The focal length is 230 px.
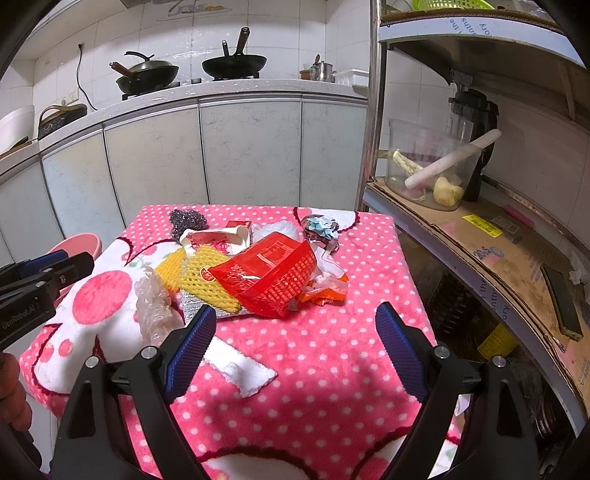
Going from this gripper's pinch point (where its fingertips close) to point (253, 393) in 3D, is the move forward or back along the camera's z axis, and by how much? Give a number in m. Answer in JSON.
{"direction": "forward", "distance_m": 0.026}

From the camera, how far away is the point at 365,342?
20.7 centimetres

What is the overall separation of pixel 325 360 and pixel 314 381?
25mm

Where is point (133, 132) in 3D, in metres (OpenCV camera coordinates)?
(-0.590, -0.405, 0.593)

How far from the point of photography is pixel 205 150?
74.8 cm

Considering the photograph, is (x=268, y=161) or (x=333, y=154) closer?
(x=268, y=161)

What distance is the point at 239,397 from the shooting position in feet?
0.514

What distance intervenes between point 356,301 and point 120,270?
347mm

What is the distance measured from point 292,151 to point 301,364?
0.841m

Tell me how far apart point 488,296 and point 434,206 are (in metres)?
0.212

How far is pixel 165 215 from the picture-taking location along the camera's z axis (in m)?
0.404

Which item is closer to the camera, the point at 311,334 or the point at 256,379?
the point at 256,379

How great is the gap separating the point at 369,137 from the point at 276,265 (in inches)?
15.62

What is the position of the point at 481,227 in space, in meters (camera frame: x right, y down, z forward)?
(0.368, -0.033, 0.341)

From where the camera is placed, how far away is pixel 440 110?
0.568 m

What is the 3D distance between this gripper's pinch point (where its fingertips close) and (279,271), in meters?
0.071

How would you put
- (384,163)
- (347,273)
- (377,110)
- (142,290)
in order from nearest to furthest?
1. (142,290)
2. (347,273)
3. (377,110)
4. (384,163)

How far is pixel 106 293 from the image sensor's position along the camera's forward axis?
0.764 feet

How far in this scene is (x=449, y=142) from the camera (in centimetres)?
36.6

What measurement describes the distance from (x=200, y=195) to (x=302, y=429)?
0.870 m

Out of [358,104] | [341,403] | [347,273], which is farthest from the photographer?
[358,104]

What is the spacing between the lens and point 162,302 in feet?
0.663

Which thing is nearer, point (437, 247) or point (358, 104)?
point (437, 247)

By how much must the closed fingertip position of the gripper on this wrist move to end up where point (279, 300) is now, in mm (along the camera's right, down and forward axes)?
(-16, 13, 65)

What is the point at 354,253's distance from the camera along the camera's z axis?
329 mm

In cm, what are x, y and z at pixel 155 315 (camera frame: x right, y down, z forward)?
(-14.0, 7.2, 18.7)

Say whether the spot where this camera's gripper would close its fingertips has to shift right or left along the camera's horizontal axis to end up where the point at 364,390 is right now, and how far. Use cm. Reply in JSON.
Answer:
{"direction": "right", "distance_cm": 6.0}
